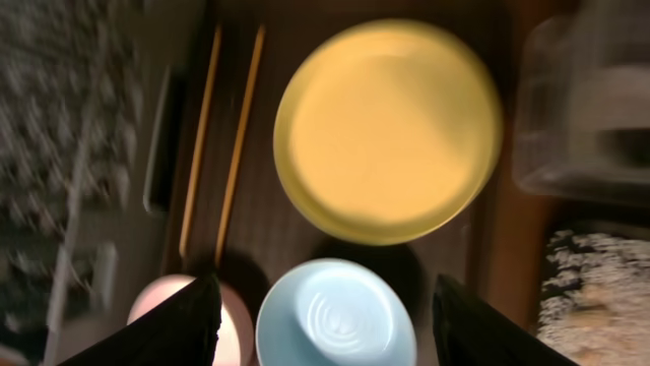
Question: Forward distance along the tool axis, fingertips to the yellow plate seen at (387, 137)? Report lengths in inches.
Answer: 8.2

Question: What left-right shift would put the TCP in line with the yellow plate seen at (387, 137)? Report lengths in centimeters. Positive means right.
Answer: +5.6

